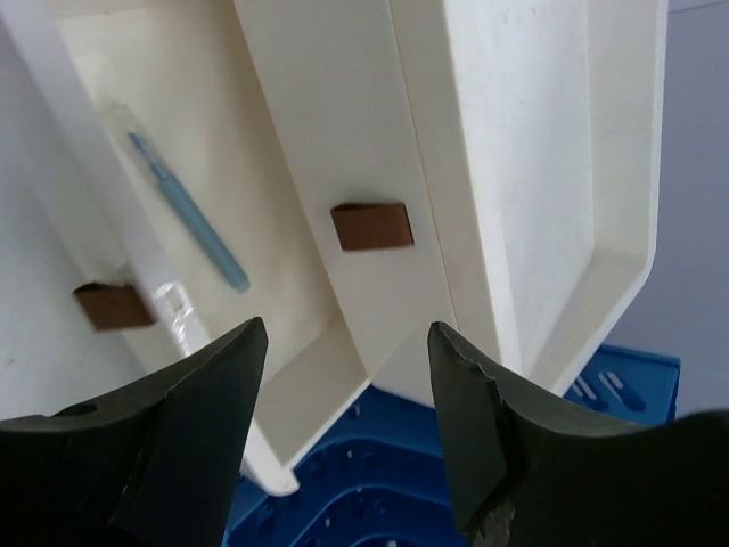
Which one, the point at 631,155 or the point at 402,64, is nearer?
the point at 402,64

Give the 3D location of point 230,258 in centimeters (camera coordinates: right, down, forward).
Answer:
(-8.4, -1.4, 27.8)

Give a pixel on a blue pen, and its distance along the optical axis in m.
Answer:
[187, 212], 0.256 m

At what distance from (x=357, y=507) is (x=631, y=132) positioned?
1.139 feet

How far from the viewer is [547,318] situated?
0.278 m

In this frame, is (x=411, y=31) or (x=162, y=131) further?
(x=162, y=131)

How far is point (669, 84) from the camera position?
49.2 centimetres

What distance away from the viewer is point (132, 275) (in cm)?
18.4

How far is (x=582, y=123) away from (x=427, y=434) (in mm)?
226

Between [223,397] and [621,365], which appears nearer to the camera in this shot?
[223,397]

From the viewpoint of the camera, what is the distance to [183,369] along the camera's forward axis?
3.84 inches

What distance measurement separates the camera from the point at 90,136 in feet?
0.503

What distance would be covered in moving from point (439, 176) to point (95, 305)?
0.555 feet

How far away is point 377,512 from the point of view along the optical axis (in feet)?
1.186

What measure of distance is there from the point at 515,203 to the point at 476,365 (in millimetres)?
142

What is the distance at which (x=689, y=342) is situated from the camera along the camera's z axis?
443mm

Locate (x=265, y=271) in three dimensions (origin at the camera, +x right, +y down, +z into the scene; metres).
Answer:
(-0.067, -0.006, 0.303)

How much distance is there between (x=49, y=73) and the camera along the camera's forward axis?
138mm
